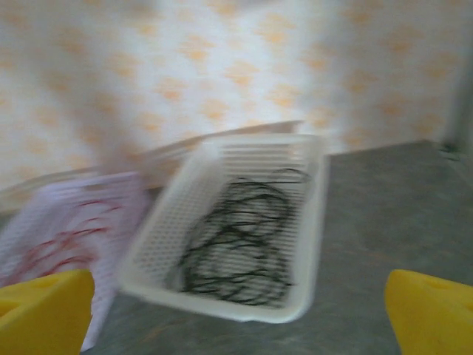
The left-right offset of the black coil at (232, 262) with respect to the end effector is 12 millimetres to the left.
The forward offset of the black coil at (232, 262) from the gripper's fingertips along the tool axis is 303 millimetres.
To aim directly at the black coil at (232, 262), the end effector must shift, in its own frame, down.
